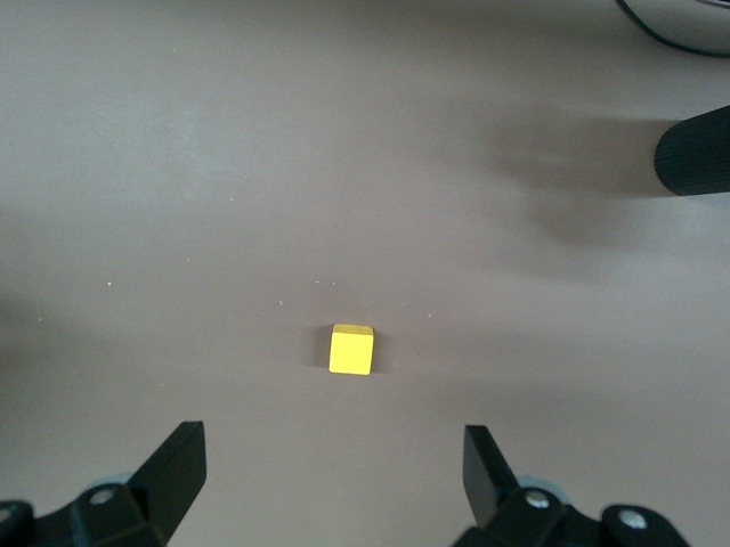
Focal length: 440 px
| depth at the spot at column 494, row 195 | 0.558 m |
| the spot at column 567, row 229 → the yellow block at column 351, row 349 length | 0.315 m |
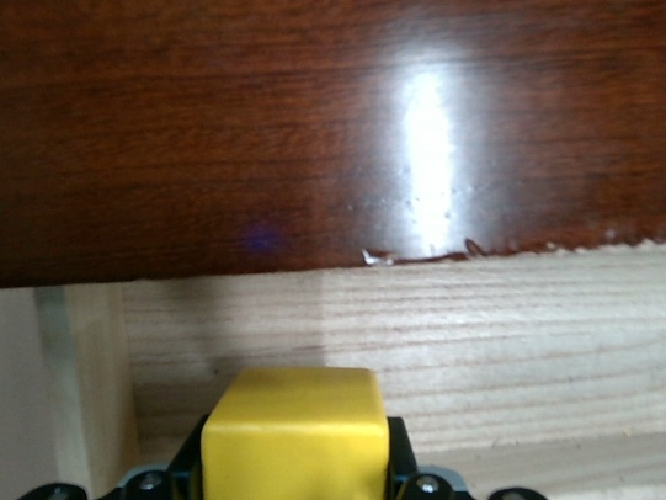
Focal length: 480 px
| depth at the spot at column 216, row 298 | 0.202 m |
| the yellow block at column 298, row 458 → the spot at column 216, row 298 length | 0.098 m |
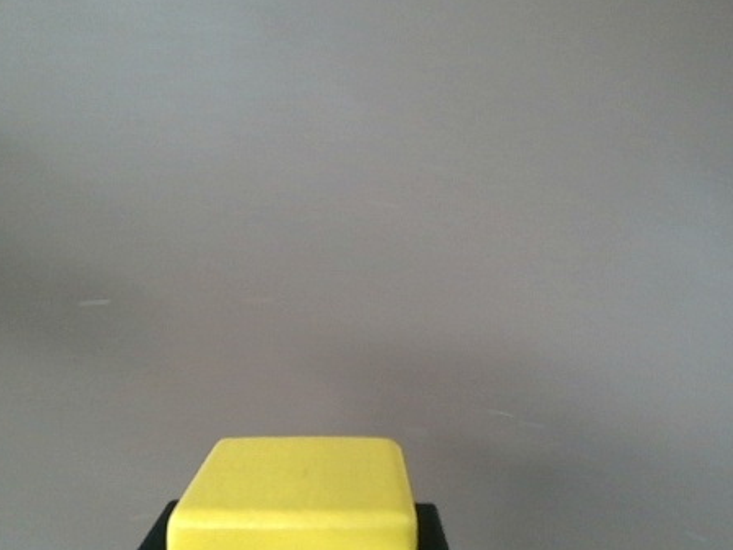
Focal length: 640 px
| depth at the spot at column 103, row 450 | 0.406 m |
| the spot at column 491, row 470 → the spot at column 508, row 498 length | 0.022 m |
